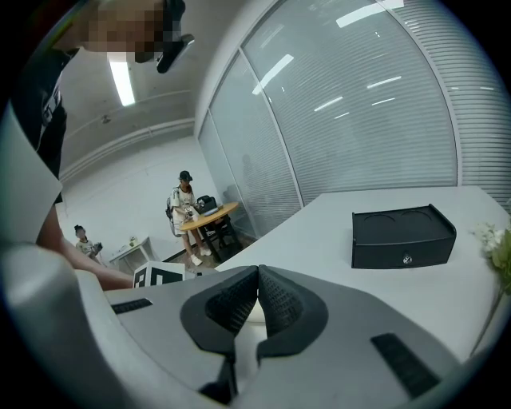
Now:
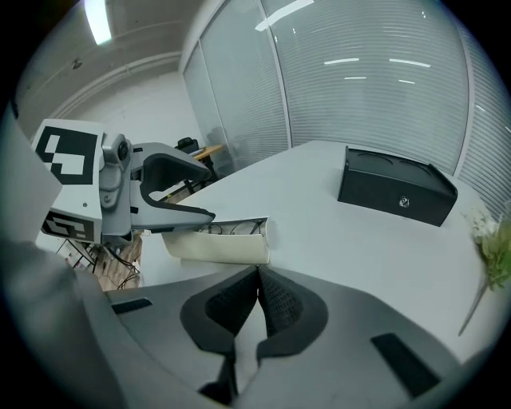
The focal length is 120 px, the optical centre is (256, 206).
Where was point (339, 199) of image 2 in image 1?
[353, 266]
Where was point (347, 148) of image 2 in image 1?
[353, 213]
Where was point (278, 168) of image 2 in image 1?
[295, 235]
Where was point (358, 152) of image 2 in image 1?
[364, 216]
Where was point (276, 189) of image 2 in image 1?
[296, 260]
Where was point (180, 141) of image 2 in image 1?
[199, 199]
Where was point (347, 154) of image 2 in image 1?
[354, 222]
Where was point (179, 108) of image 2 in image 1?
[196, 168]
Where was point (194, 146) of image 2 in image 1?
[212, 203]
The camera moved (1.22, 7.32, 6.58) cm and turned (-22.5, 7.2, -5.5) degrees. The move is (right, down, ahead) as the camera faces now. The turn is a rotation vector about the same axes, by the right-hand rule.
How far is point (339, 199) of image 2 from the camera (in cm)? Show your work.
Match in image 1: (353, 266)
Lens distortion: too large to triangulate
Depth ~ 22.0 cm
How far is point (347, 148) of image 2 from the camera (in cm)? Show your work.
Match in image 1: (353, 213)
Lens distortion: too large to triangulate
Depth ~ 24.9 cm
